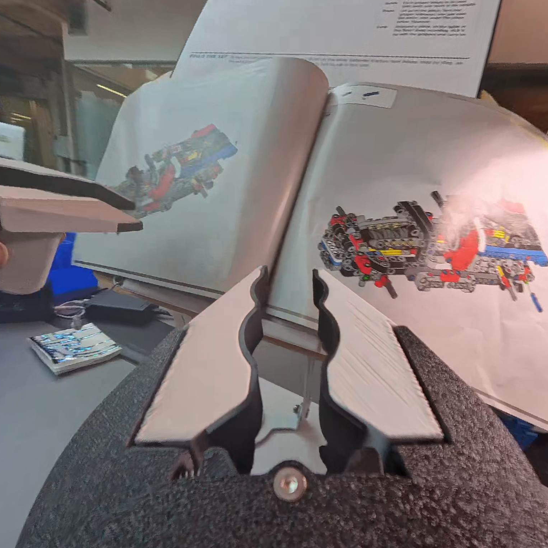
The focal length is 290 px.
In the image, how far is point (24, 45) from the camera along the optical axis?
206.34 inches

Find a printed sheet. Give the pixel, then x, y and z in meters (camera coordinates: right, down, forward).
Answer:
(339,6), at (0.063, -0.246, 0.287)

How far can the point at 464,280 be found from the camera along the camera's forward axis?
0.593 feet

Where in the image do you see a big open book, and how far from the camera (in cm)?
[388,185], 19.9 cm

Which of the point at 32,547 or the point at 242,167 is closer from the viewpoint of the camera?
the point at 32,547

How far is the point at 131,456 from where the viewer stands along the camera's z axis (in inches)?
2.30

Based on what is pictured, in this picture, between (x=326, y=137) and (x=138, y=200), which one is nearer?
(x=326, y=137)

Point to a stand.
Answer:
(295, 415)

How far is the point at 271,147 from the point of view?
22.6 cm

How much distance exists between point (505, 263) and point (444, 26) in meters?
0.203

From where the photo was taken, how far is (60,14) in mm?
4733

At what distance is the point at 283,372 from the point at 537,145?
0.374 metres

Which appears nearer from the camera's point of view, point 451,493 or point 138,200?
point 451,493

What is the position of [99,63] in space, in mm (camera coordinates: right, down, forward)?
(-2637, -3174, 4895)

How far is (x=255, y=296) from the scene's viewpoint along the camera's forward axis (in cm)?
11.4

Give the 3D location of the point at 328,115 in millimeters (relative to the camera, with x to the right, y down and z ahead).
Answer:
(44, -122, 234)

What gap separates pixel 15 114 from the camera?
17.334 ft

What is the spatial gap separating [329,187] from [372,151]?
4.0 centimetres

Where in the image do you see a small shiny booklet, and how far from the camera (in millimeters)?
[73,345], 418 millimeters

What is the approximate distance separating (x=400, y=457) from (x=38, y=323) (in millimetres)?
588

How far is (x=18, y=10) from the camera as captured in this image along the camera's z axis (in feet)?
15.895
